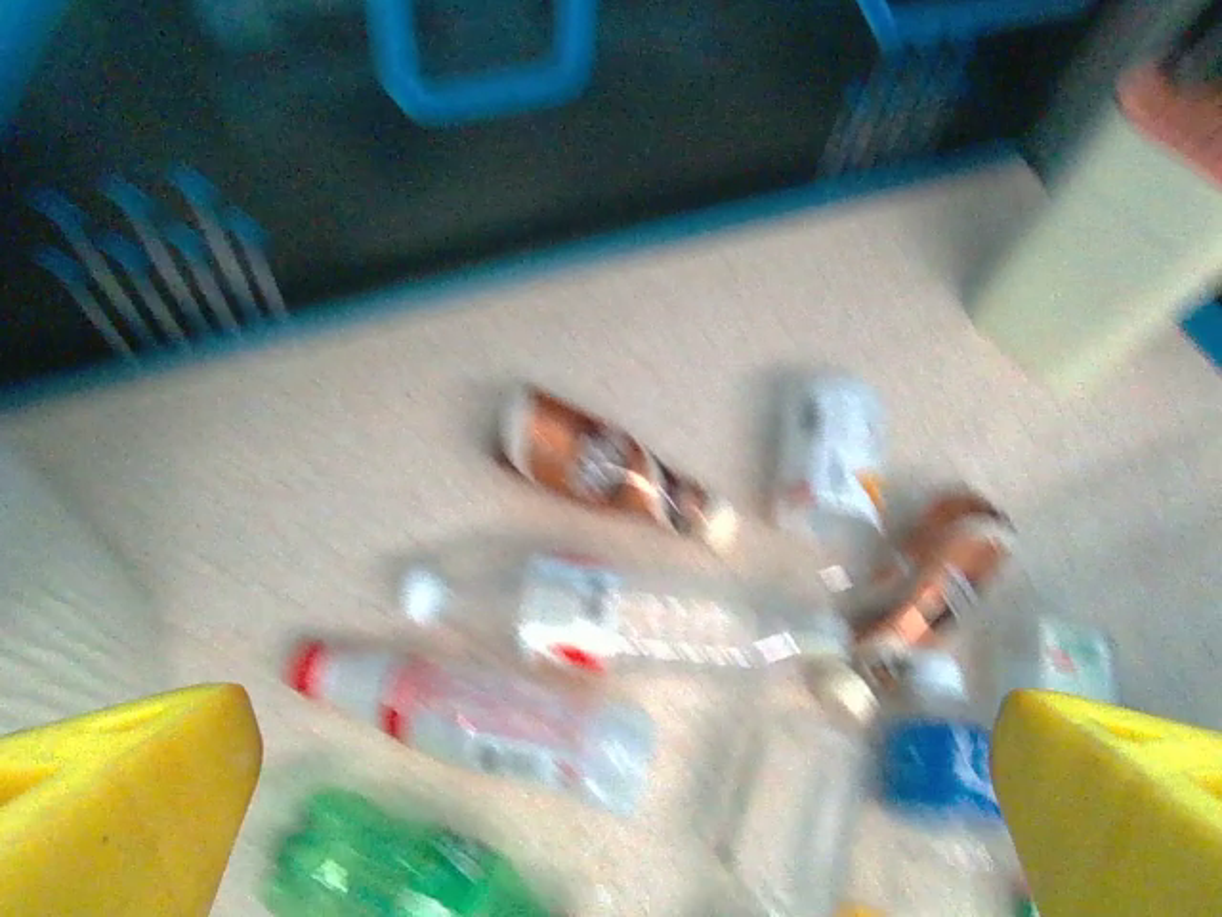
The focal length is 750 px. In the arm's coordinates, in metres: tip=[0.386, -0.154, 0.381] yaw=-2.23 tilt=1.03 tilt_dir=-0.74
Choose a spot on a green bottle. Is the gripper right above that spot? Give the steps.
Green bottle: pixel (358, 860)
Spot straight below the gripper: (534, 868)
Gap right in the picture ≈ -0.085 m
Gap up in the picture ≈ 0.000 m
Picture right, in the arm's axes = (cos(yaw), sin(yaw)) = (cos(-2.23), sin(-2.23)) = (-0.612, -0.790)
Picture up, in the arm's axes = (-sin(yaw), cos(yaw)) = (0.790, -0.612)
Move = gap right * picture right + gap up * picture up = -0.085 * (-0.612, -0.790) + 0.000 * (0.790, -0.612) = (0.052, 0.067) m
Target = tip + move = (0.386, -0.154) + (0.052, 0.067) = (0.438, -0.087) m
Distance to move = sqrt(0.052^2 + 0.067^2) = 0.085 m
Lined up (within 0.02 m)? 0.085 >= 0.02, so no
